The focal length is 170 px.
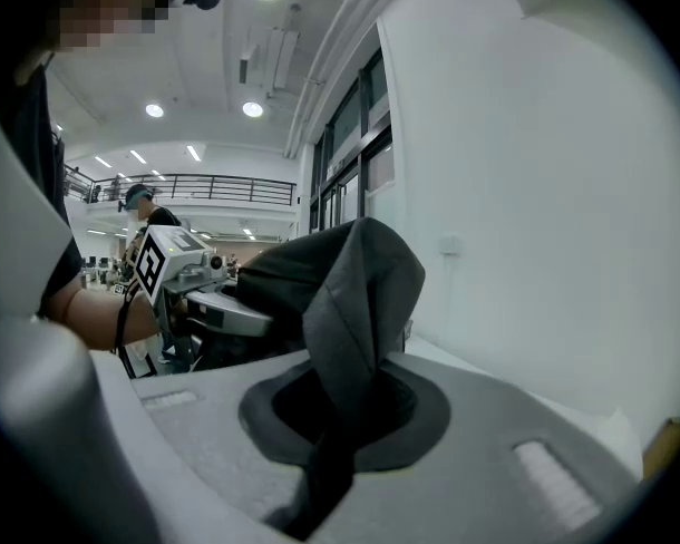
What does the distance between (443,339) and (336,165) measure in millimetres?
3109

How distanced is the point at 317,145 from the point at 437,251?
197.48 inches

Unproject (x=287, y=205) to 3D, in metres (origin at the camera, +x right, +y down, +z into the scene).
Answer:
(-1.671, -2.070, 4.927)

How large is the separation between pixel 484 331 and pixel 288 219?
5.383 metres

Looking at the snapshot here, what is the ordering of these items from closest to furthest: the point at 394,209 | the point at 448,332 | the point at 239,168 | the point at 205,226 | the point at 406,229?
the point at 448,332 → the point at 406,229 → the point at 394,209 → the point at 239,168 → the point at 205,226

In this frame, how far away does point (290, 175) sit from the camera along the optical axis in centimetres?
493.3

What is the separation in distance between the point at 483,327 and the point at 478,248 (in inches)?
14.39

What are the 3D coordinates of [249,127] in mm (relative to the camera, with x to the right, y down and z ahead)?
(-2790, -4322, 3731)

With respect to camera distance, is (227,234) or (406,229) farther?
(227,234)

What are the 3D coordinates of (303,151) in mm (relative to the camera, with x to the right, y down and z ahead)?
(-1085, -3539, 4213)

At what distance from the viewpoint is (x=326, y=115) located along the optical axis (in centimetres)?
321.7

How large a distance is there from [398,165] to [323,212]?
2.740 metres

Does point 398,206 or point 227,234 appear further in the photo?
point 227,234

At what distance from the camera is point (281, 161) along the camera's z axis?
4797 millimetres

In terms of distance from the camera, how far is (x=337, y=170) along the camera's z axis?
8.836ft

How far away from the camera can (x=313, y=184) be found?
430.7 cm

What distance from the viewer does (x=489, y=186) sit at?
55.9cm

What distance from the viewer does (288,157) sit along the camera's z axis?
4.871 m

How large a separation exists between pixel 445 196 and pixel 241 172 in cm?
592.2

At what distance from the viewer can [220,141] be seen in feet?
12.817

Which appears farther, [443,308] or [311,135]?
[311,135]

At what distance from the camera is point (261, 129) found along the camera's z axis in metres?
3.885

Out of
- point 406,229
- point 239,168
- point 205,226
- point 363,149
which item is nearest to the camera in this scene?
point 406,229
